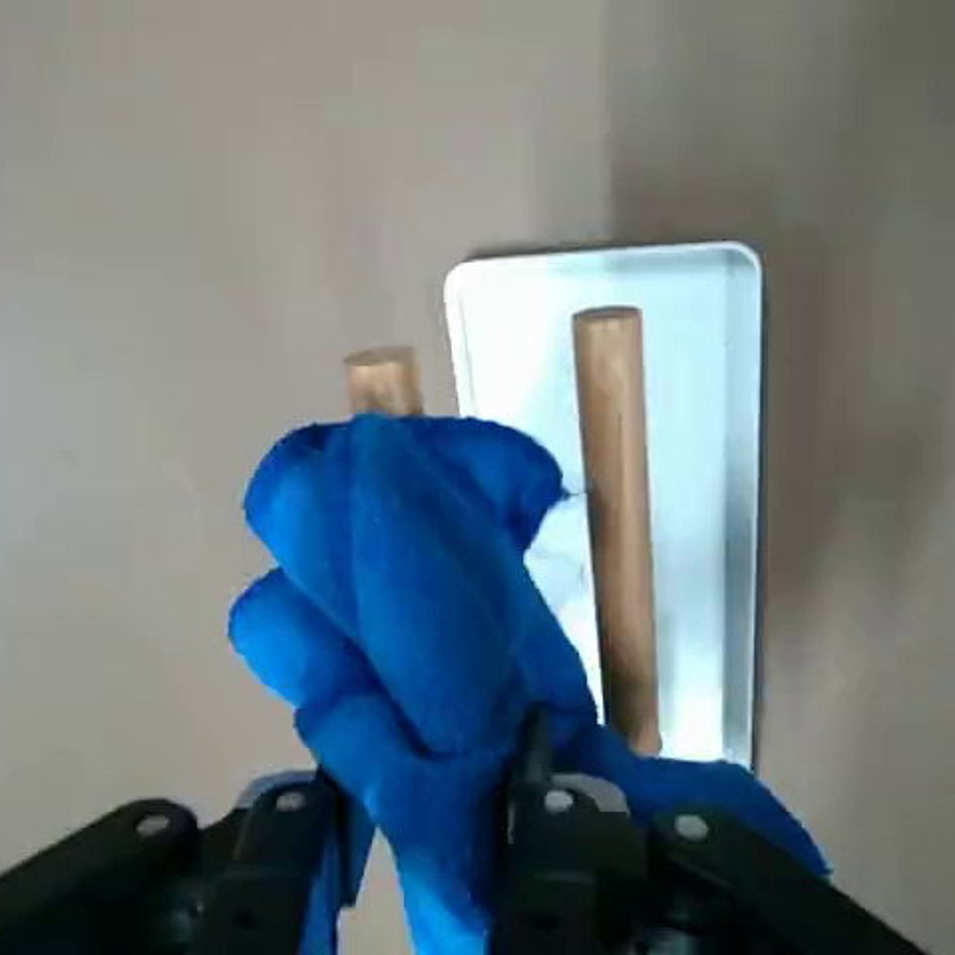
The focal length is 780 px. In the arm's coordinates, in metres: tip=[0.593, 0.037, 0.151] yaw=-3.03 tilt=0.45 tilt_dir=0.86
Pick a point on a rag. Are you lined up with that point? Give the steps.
Rag: pixel (424, 619)
Going straight down, the gripper lands at: (610, 462)
Offset right in the picture ≈ 0.006 m, after correcting for the viewing angle (in raw pixels, the point is left of the landing spot)
Offset up in the picture ≈ 0.044 m, after correcting for the viewing angle (in raw pixels, the point is below the landing spot)
Picture right, in the arm's axes = (cos(yaw), sin(yaw)) = (cos(-3.03), sin(-3.03)) = (-0.994, -0.111)
Picture up, in the arm's axes = (-sin(yaw), cos(yaw)) = (0.111, -0.994)
Move = offset right * picture right + offset up * picture up = 0.006 * (-0.994, -0.111) + 0.044 * (0.111, -0.994) = (-0.001, -0.044) m
New position = tip + move = (0.593, 0.037) + (-0.001, -0.044) = (0.592, -0.007) m
Distance to move = sqrt((-0.001)^2 + (-0.044)^2) = 0.044 m
Lined up (within 0.02 m)? 0.044 >= 0.02, so no
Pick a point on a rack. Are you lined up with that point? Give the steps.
Rack: pixel (709, 398)
Going straight down, the gripper lands at: (610, 462)
Offset right in the picture ≈ 0.033 m
Offset up in the picture ≈ 0.031 m
Picture right, in the arm's axes = (cos(yaw), sin(yaw)) = (cos(-3.03), sin(-3.03)) = (-0.994, -0.111)
Picture up, in the arm's axes = (-sin(yaw), cos(yaw)) = (0.111, -0.994)
Move = offset right * picture right + offset up * picture up = 0.033 * (-0.994, -0.111) + 0.031 * (0.111, -0.994) = (-0.029, -0.034) m
New position = tip + move = (0.593, 0.037) + (-0.029, -0.034) = (0.564, 0.003) m
Distance to move = sqrt((-0.029)^2 + (-0.034)^2) = 0.045 m
Lined up (within 0.02 m)? 0.045 >= 0.02, so no
